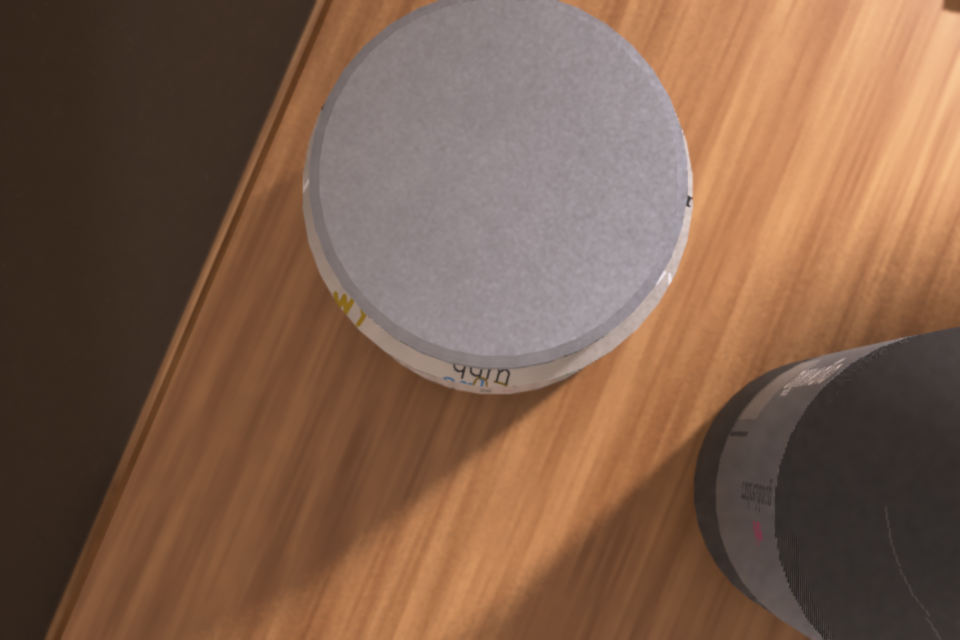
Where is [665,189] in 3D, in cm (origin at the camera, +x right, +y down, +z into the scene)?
(3.3, -2.3, 32.0)

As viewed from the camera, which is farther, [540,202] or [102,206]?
[102,206]

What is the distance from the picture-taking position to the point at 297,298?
0.416 meters

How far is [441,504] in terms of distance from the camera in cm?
41.3

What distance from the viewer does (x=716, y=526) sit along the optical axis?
0.378 m

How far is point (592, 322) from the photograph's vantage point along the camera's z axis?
318 mm

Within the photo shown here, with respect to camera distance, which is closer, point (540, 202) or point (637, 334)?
point (540, 202)

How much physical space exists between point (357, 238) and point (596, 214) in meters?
0.042

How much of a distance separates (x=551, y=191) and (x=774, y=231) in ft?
0.366

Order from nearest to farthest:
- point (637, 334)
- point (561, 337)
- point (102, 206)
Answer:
point (561, 337), point (637, 334), point (102, 206)

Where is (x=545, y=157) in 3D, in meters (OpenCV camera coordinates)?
(0.012, -0.029, 0.320)

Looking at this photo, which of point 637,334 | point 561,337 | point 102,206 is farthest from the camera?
point 102,206

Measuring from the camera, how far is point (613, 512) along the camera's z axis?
1.355 ft

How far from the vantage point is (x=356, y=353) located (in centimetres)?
41.5

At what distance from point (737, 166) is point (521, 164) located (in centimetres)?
11.1

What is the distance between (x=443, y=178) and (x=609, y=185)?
29mm

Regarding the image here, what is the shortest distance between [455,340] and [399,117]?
41mm

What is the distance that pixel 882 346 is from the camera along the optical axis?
300 mm

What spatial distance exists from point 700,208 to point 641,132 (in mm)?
100

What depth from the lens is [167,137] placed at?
3.559 ft

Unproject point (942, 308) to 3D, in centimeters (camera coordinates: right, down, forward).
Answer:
(10.5, -0.3, 41.6)

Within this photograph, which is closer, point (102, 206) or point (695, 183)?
point (695, 183)

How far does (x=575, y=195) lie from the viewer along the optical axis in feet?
1.049
